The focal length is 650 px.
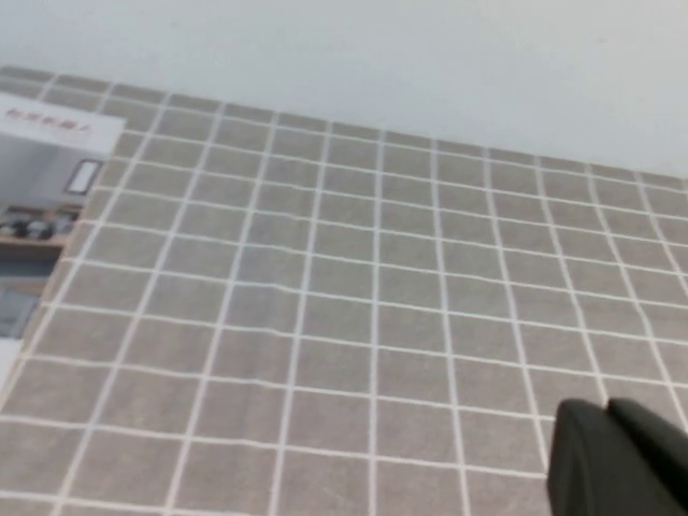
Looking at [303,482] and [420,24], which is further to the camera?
[420,24]

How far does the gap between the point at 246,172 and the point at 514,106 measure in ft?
0.819

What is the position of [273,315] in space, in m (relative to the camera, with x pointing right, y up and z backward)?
(-0.044, -0.028, -0.416)

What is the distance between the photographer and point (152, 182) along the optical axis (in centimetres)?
49.3

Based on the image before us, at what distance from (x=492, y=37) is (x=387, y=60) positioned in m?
0.089

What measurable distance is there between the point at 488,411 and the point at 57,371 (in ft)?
0.808

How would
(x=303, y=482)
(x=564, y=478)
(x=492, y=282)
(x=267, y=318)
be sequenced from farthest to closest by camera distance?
1. (x=492, y=282)
2. (x=267, y=318)
3. (x=303, y=482)
4. (x=564, y=478)

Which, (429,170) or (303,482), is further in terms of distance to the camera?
(429,170)

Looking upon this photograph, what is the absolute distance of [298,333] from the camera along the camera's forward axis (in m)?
0.409

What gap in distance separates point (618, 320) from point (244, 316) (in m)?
0.268

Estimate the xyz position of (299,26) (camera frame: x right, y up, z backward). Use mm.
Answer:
(-35, 205, -547)

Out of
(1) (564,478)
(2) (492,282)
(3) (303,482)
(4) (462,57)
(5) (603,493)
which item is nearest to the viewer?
(5) (603,493)

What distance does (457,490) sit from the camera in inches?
13.70

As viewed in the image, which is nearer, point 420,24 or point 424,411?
point 424,411

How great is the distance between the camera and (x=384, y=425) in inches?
14.55

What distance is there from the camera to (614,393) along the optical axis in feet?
1.379

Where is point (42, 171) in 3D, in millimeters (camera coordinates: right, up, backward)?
(-217, 73, -478)

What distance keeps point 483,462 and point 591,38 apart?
371mm

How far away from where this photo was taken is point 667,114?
588 millimetres

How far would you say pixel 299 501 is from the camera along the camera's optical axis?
1.073 ft

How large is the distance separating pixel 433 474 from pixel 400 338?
0.097 meters

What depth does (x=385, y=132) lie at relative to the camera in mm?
606

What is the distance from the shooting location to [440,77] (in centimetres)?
57.2
